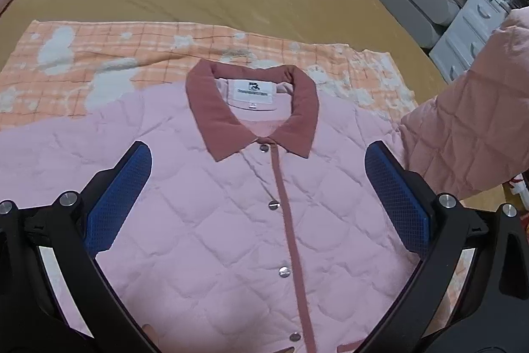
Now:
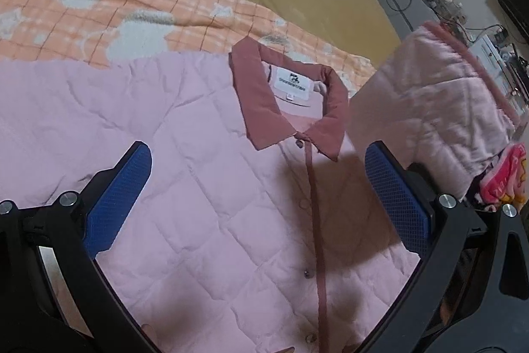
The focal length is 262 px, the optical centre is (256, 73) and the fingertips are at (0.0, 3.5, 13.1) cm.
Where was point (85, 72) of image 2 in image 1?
[66, 124]
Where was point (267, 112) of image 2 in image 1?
[223, 125]
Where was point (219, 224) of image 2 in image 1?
[186, 232]
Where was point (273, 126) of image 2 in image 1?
[232, 137]
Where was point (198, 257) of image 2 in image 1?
[167, 261]
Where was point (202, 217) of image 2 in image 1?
[168, 227]
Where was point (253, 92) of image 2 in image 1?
[207, 109]
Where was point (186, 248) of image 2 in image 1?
[155, 254]
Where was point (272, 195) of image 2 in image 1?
[237, 200]
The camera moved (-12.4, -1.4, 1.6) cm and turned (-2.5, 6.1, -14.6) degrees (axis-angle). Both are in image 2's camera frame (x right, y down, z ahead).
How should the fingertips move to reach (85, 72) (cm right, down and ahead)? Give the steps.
In image 1: (66, 124)
Lens distortion: too large to triangulate
Depth ≈ 26.8 cm
Right of the camera ≈ -20.5 cm
Down from the camera ≈ -0.1 cm
From the fingertips = (right, down, depth) - fingertips = (-20.5, -0.1, 26.8) - (0.0, 3.5, 13.1) = (-20.5, -3.6, 13.7) cm
Is that point where the fingertips would close? no
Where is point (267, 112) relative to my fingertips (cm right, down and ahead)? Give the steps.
In image 1: (223, 125)
Lens distortion: small
Corrected for the turn = (223, 125) rotated by (2.5, -6.1, 14.6) degrees = (184, 101)
Shift in x = 184 - 267 = -83 px
Pixels from centre = 184 - 256 = -72 px
Depth = (focal length × move right - pixels from centre × move ahead) / shift = (262 × (-12.4) - (-72) × 1.6) / (-83) = (-3248.8 - (-115.2)) / (-83) = -3133.6 / (-83) = 37.8 cm
Right of the camera = (x - centre x) × depth / focal length = (267 - 256) × 37.8 / 262 = 1.6 cm
Down from the camera = (y - centre y) × depth / focal length = (112 - 73) × 37.8 / 262 = 5.6 cm
From the fingertips = (right, down, depth) - fingertips = (1.6, 5.6, 37.8) - (0.0, 3.5, 13.1) = (1.6, 2.1, 24.7) cm
Is that point where the fingertips would close? no
